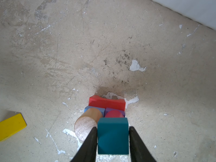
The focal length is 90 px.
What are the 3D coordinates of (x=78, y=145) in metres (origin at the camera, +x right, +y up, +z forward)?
(-0.058, -0.118, 0.183)

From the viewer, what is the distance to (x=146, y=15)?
6.82 inches

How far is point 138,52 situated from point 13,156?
31.8 cm

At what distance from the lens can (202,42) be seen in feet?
0.531

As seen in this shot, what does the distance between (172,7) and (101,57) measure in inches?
5.99

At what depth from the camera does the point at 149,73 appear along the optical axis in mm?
171

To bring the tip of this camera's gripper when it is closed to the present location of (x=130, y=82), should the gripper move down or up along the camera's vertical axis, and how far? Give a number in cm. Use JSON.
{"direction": "up", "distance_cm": 4.7}

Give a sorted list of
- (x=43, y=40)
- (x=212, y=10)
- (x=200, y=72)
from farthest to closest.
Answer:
(x=43, y=40) > (x=200, y=72) > (x=212, y=10)

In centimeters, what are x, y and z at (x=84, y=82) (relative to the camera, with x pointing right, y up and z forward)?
(-4.6, -0.3, 18.3)

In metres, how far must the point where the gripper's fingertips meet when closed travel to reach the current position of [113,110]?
0.038

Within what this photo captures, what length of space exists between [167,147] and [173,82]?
0.115 metres

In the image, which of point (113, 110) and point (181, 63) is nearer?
point (113, 110)

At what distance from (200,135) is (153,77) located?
130 millimetres

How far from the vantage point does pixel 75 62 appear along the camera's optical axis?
0.186m

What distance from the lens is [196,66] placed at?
162mm

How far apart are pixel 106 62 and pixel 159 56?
10.2cm

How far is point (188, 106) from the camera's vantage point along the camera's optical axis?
0.163 metres

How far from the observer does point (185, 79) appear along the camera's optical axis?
0.164 metres

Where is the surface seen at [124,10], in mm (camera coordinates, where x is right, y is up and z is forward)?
(32, 131, 178)

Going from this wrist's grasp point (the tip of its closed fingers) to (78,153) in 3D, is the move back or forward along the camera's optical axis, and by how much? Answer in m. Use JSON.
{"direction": "back", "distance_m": 0.030}

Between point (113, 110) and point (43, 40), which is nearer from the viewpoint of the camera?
point (113, 110)

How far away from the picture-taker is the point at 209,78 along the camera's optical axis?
0.525 ft

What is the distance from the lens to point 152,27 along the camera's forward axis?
0.172m

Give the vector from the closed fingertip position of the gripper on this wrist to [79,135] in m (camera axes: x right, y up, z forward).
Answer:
(-0.036, -0.009, 0.012)

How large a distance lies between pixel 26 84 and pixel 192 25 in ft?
1.134

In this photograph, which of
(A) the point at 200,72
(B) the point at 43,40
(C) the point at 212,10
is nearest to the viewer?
(C) the point at 212,10

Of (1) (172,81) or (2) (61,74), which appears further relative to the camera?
(2) (61,74)
